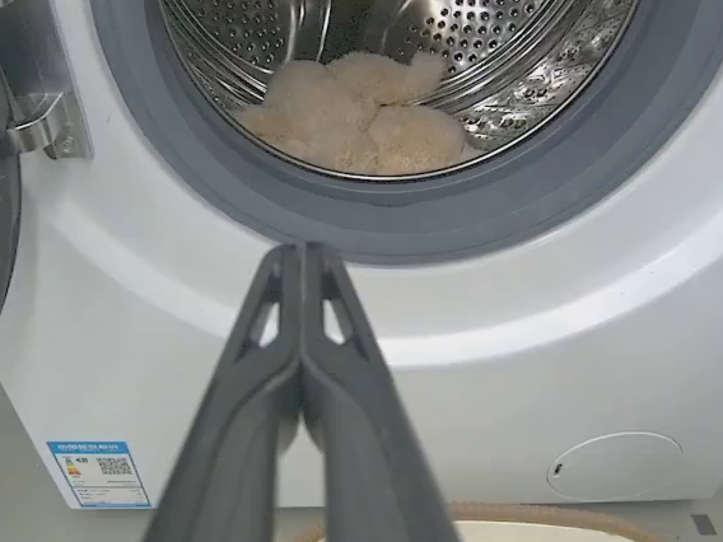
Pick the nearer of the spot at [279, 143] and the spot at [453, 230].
The spot at [453, 230].
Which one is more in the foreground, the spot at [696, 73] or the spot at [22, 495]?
The spot at [696, 73].
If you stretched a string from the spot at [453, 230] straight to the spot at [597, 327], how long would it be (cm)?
Around 12.6 cm.
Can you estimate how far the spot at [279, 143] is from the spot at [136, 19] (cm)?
Around 20.1 cm.
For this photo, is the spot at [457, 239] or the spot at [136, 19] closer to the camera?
The spot at [136, 19].
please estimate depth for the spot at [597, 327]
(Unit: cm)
Around 44.4 cm.
